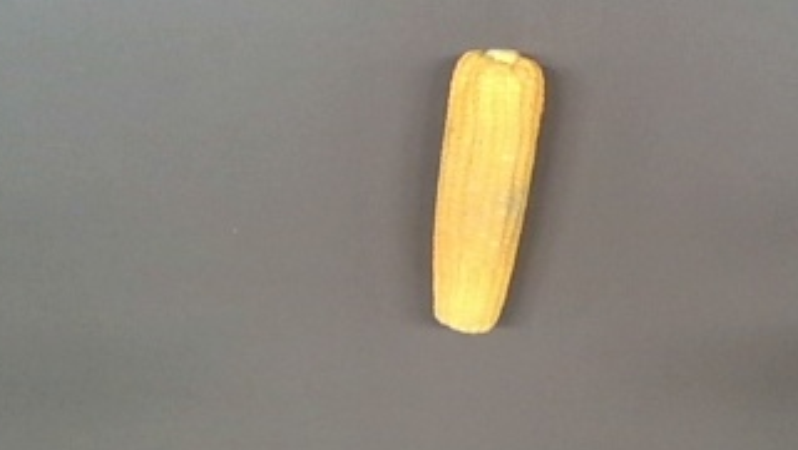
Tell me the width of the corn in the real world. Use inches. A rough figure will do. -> 2 inches.
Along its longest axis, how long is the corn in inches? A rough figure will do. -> 6 inches.
